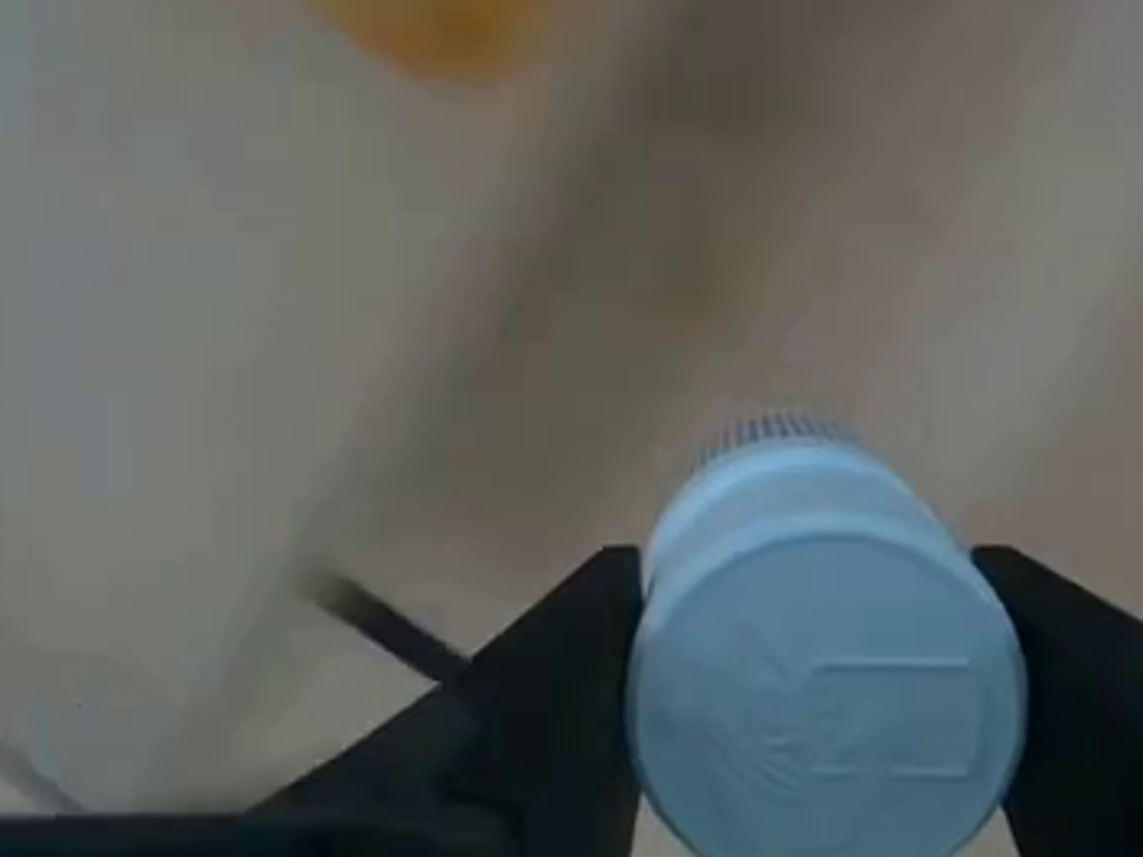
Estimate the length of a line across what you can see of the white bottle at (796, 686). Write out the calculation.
Actual size ≈ 3.2 cm
Opposite edges: (655, 813), (956, 544)
Size in pixels = √((956 - 655)² + (813 - 544)²) = 404 px
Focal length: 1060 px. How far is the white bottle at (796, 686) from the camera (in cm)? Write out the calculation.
Distance from the camera = focal length × actual size / size in pixels = 1060 × 3.2 / 404 = 8.4 cm
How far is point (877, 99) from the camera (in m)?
0.297
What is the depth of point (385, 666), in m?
0.310
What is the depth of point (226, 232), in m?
0.331
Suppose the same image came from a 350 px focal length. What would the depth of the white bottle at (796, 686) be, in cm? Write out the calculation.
Distance from the camera = focal length × actual size / size in pixels = 350 × 3.2 / 404 = 2.8 cm
